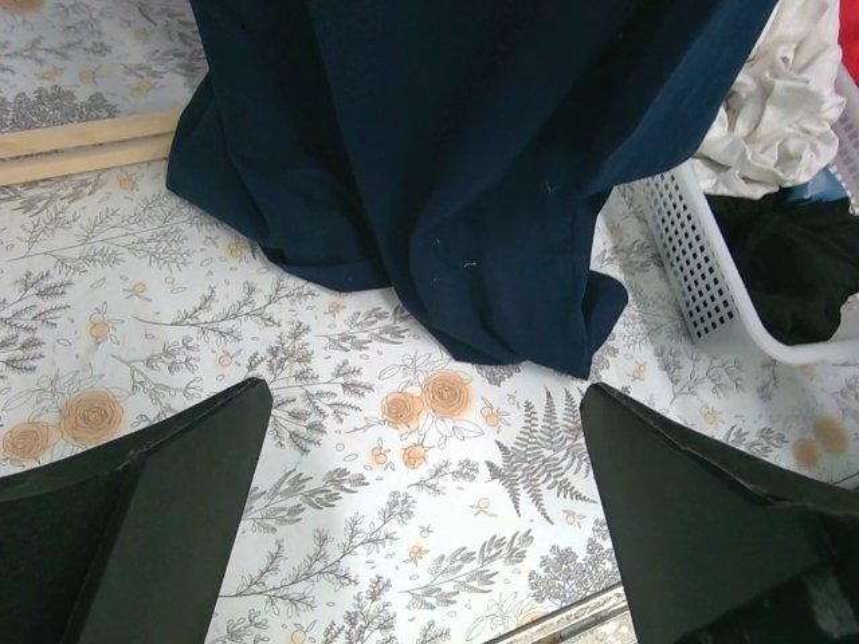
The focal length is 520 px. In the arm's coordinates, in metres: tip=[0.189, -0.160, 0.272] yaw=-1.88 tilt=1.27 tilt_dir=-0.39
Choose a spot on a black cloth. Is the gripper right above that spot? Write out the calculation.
Black cloth: at (434, 148)
Going straight down, the gripper lands at: (341, 485)
Offset right in the picture ≈ 0.034 m
Offset up in the picture ≈ 0.190 m
Picture right, in the arm's axes = (cos(yaw), sin(yaw)) = (cos(-1.88), sin(-1.88)) = (-0.304, -0.953)
Picture up, in the arm's axes = (-sin(yaw), cos(yaw)) = (0.953, -0.304)
Move = offset right · picture right + offset up · picture up = 0.034 · (-0.304, -0.953) + 0.190 · (0.953, -0.304) = (0.171, -0.090) m
Goal = tip + move = (0.189, -0.160) + (0.171, -0.090) = (0.360, -0.250) m
Distance to move = √(0.171² + (-0.090)²) = 0.193 m
Lined up (within 0.02 m)? 0.193 ≥ 0.02, so no
